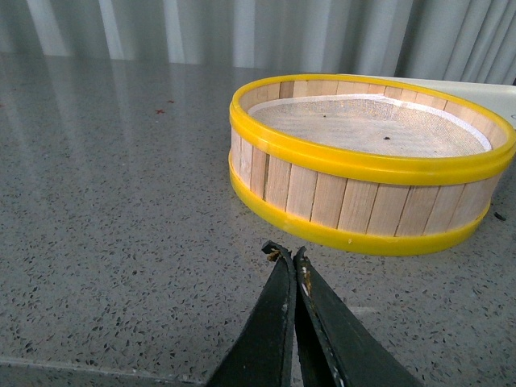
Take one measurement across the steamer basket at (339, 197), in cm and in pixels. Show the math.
Actual size ≈ 18.2 cm
Edge pixels: (231, 142), (495, 186)
Apparent size = sqrt((495 - 231)^2 + (186 - 142)^2) = 268 px
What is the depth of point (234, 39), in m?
0.705
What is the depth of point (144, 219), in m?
0.227
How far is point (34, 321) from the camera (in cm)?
15.6
